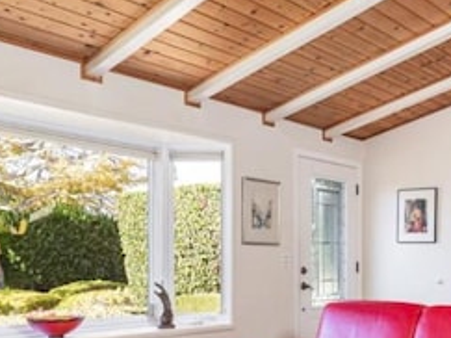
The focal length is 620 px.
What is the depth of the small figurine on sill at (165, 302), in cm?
453.9
